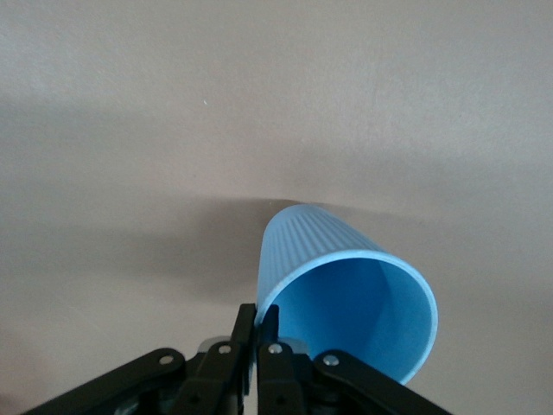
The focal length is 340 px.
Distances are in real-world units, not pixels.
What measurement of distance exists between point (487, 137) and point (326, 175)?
126mm

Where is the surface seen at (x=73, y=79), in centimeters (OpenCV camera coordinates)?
(-12.8, -8.2, 20.7)

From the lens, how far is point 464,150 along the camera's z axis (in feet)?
0.817

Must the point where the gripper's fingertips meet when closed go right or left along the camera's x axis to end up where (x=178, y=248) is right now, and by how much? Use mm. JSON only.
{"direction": "left", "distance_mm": 63}

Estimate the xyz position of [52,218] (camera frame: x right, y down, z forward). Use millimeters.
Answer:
(-155, 5, 227)

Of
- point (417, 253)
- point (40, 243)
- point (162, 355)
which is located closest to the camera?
point (162, 355)

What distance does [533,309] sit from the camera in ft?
0.972

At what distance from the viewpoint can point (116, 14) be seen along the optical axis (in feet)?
0.657

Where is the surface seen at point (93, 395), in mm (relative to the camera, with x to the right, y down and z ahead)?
(-53, 53, 95)

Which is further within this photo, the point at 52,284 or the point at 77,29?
the point at 52,284

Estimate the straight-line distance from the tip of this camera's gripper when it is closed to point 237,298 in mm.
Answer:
99

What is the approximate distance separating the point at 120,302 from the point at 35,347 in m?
0.074

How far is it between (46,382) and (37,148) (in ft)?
0.598

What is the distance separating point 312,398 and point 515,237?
9.87 inches

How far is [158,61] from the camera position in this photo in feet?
0.689

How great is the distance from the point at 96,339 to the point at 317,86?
249 mm

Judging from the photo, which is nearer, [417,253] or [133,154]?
[133,154]

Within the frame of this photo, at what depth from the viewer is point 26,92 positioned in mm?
206

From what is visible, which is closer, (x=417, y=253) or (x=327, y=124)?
(x=327, y=124)

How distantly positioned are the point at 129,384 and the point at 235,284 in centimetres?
15.7

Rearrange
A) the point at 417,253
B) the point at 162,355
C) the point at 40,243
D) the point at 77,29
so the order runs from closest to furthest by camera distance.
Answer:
the point at 162,355
the point at 77,29
the point at 40,243
the point at 417,253

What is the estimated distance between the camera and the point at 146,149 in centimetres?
22.3

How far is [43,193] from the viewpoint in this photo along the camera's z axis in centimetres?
22.2

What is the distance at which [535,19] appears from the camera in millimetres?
229

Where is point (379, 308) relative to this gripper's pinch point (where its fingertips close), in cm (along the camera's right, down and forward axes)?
(6.4, -1.1, 1.4)

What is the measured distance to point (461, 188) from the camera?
0.257 metres

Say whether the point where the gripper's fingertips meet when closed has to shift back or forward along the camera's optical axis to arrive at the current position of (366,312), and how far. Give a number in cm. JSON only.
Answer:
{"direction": "forward", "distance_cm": 2.1}
